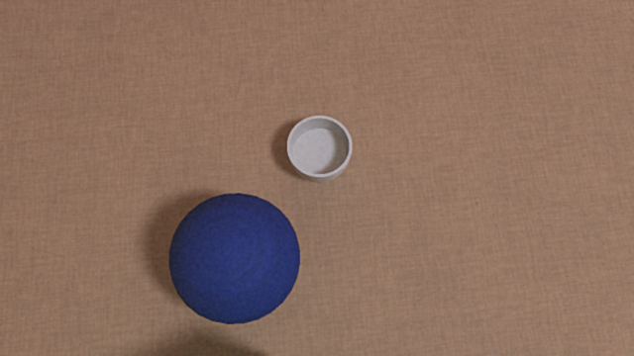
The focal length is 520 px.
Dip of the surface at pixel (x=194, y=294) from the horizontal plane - 50°
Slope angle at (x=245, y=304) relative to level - 51°
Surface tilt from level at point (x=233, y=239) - 9°
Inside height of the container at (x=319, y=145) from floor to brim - 14 millimeters
